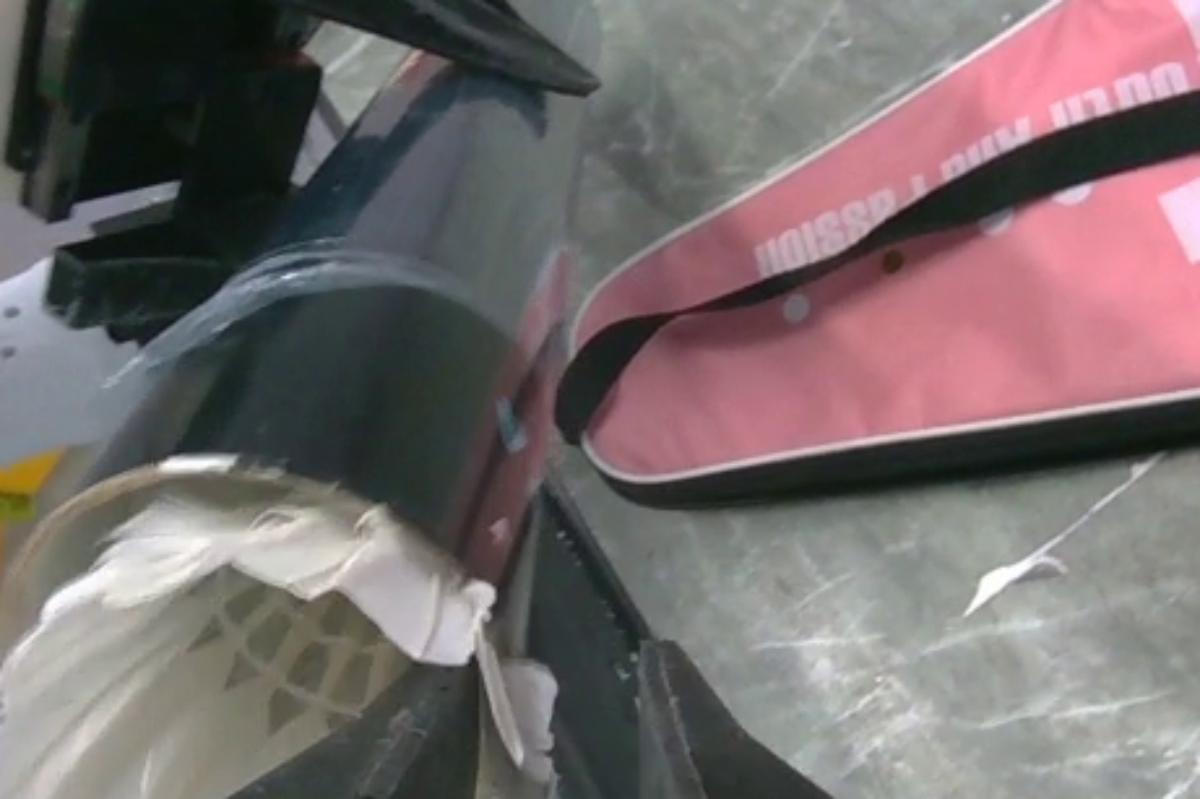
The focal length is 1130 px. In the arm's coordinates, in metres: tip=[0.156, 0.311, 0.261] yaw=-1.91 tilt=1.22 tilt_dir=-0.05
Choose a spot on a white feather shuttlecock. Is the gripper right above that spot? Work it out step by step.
White feather shuttlecock: pixel (141, 696)
Spot straight below the gripper: (1082, 744)
Error right in the picture ≈ -0.032 m
Error up in the picture ≈ -0.007 m, after correcting for the viewing angle (in raw pixels, the point is above the landing spot)
Picture right, in the arm's axes = (cos(yaw), sin(yaw)) = (cos(-1.91), sin(-1.91)) = (-0.333, -0.943)
Picture up, in the arm's axes = (-sin(yaw), cos(yaw)) = (0.943, -0.333)
Move = error right × picture right + error up × picture up = -0.032 × (-0.333, -0.943) + (-0.007) × (0.943, -0.333) = (0.004, 0.033) m
Target = tip + move = (0.156, 0.311) + (0.004, 0.033) = (0.160, 0.344) m
Length of the move = √(0.004² + 0.033²) = 0.033 m
Lined up (within 0.02 m)? 0.033 ≥ 0.02, so no
